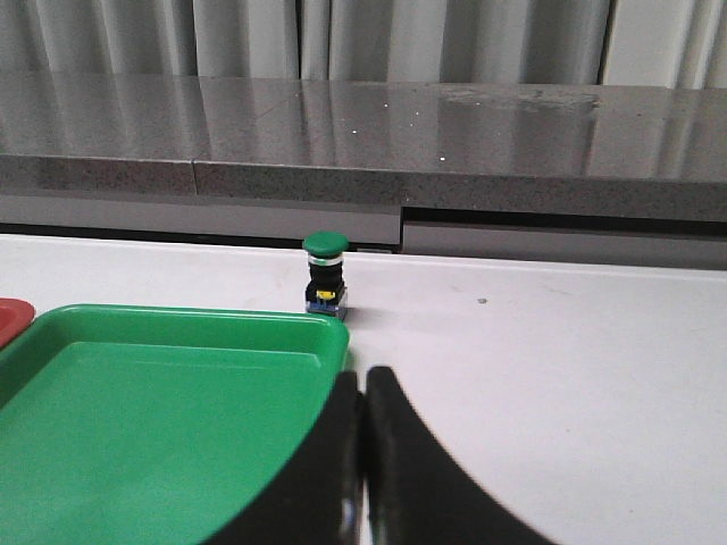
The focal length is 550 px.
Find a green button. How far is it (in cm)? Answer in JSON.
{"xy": [324, 243], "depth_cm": 45.6}
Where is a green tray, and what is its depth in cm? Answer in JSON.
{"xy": [150, 420], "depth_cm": 37.5}
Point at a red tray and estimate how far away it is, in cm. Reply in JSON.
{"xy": [16, 312], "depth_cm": 43.7}
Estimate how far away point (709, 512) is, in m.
0.307
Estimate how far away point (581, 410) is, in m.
0.383
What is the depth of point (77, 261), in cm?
60.4
